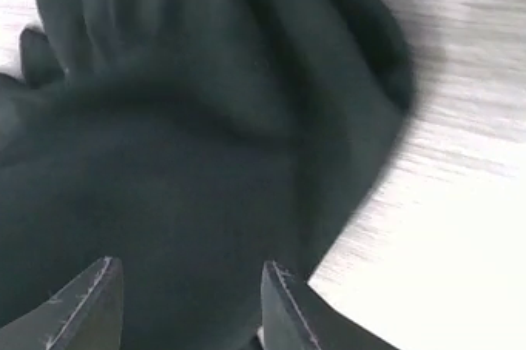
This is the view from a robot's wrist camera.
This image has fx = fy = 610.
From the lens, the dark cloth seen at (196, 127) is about 25.0 cm away.
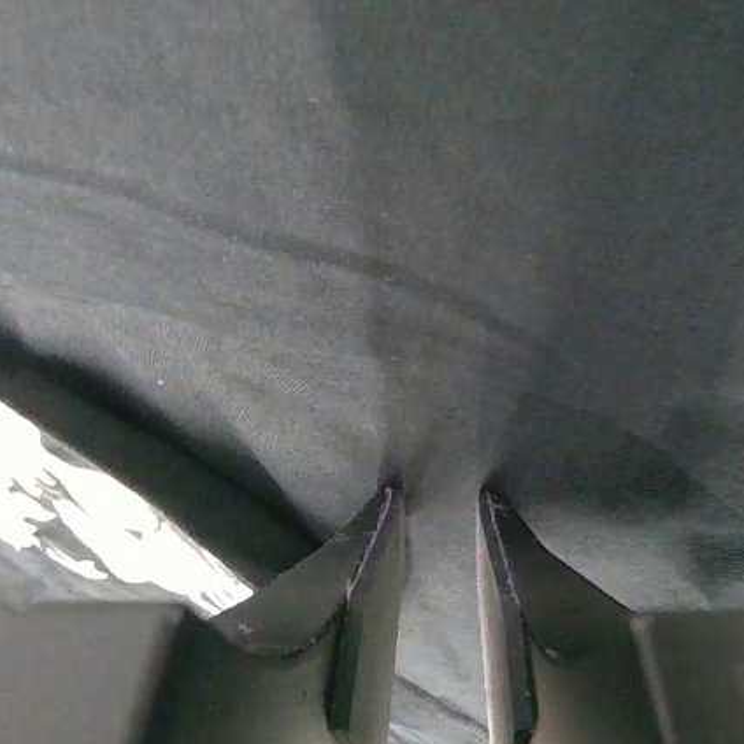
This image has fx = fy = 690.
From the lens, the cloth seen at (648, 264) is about 9.4 cm away.
